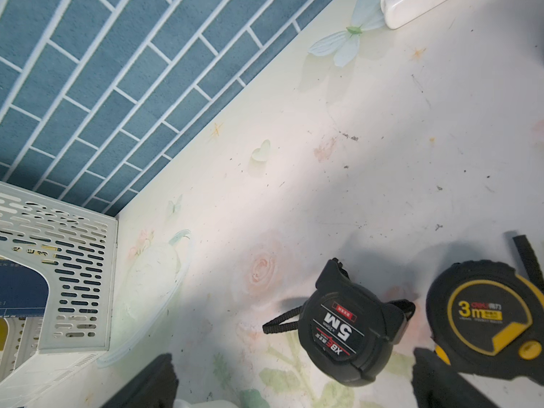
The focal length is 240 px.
Between the black tape measure at column 350, row 327 and the black-and-yellow tape measure at column 491, row 312, the closer to the fingers is the black tape measure.
